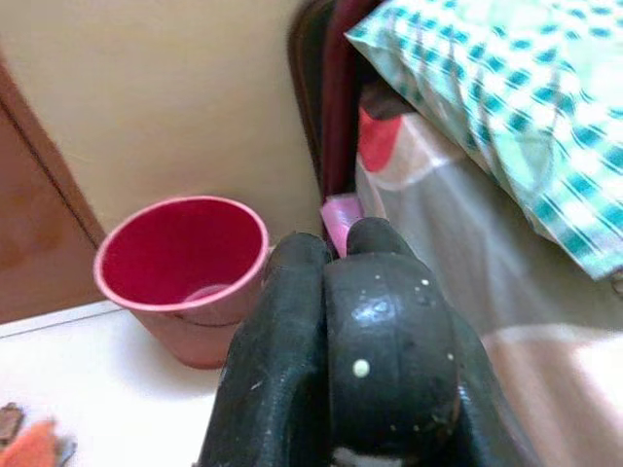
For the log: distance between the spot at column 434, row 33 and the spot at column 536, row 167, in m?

approximately 0.197 m

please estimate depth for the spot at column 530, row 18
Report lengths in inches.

approximately 14.2 in

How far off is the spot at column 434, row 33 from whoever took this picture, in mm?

approximately 407 mm

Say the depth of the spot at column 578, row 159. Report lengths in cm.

approximately 27.2 cm

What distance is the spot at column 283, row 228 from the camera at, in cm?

approximately 93.8 cm

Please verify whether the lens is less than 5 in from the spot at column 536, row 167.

no

